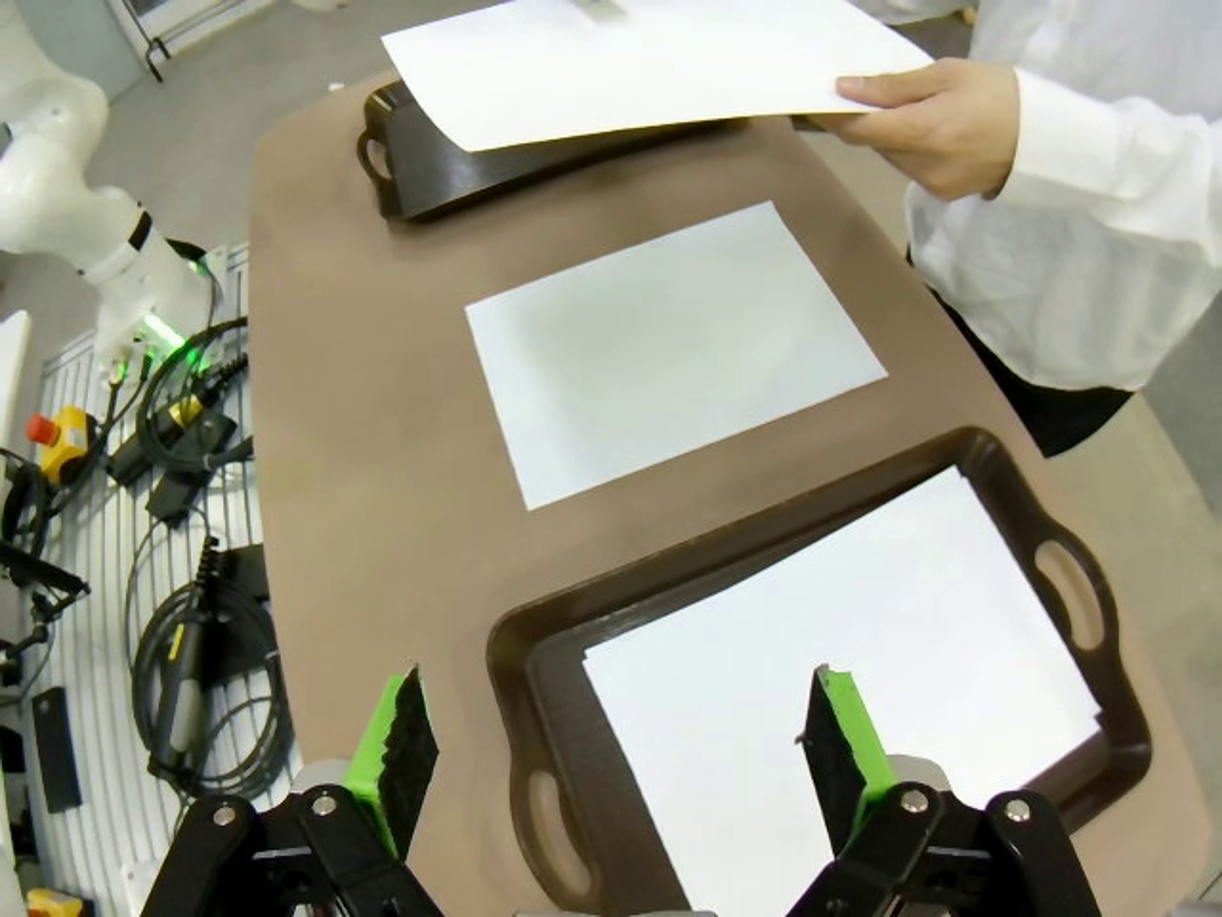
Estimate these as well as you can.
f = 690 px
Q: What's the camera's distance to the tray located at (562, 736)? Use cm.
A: About 42.1 centimetres.
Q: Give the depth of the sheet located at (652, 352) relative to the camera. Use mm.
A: Close to 543 millimetres.
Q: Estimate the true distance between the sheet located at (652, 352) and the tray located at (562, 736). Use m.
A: Just about 0.299 metres.
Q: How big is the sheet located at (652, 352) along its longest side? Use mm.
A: I'd put the sheet located at (652, 352) at 295 millimetres.
